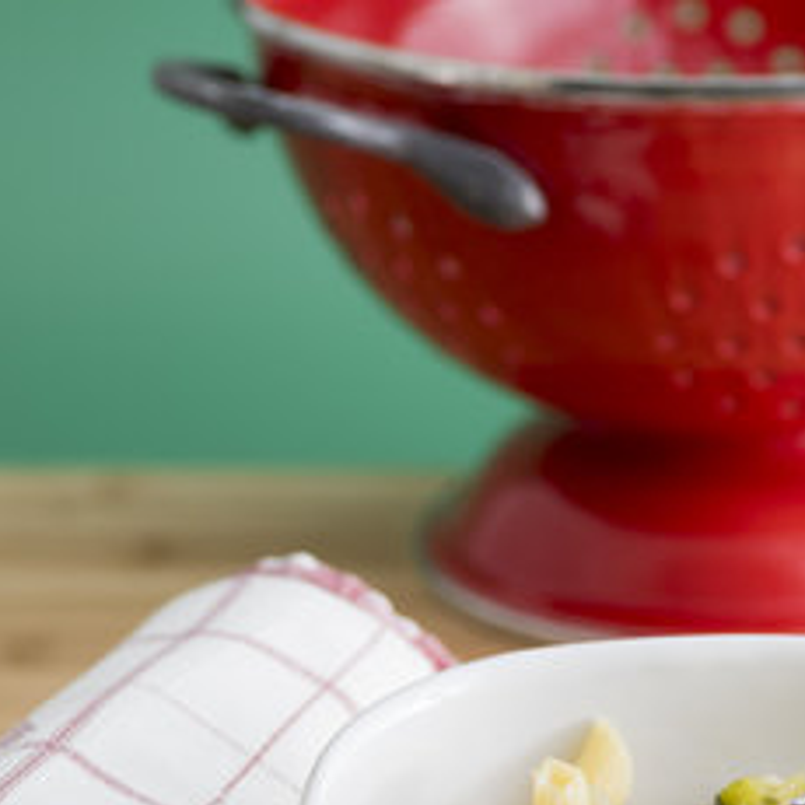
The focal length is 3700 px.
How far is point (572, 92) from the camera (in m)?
0.755
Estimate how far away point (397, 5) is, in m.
0.890
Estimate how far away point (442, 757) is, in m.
0.661
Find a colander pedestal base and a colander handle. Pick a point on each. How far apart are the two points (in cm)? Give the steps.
Colander pedestal base: at (740, 533), depth ~ 83.5 cm
Colander handle: at (369, 134), depth ~ 76.1 cm
Difference in the image plane ~ 11.3 cm
Depth difference = 83.5 - 76.1 = 7.4 cm
Total distance = sqrt(difference in the image plane**2 + depth difference**2) = sqrt(11.3**2 + 7.4**2) = 13.5 cm
